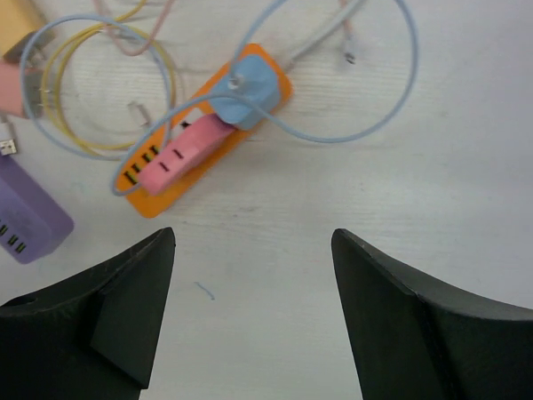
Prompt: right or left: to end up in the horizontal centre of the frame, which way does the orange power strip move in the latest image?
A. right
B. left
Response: A

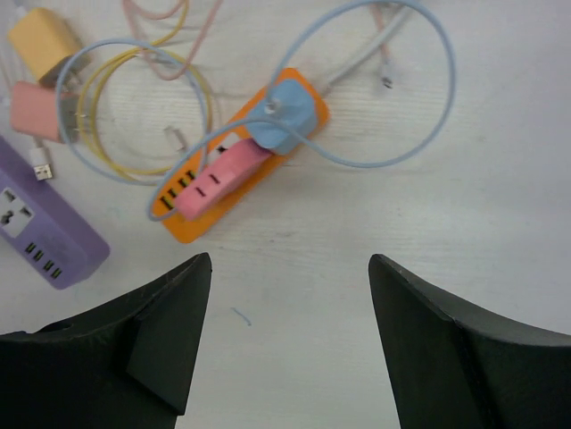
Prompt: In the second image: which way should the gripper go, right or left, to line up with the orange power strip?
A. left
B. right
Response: A

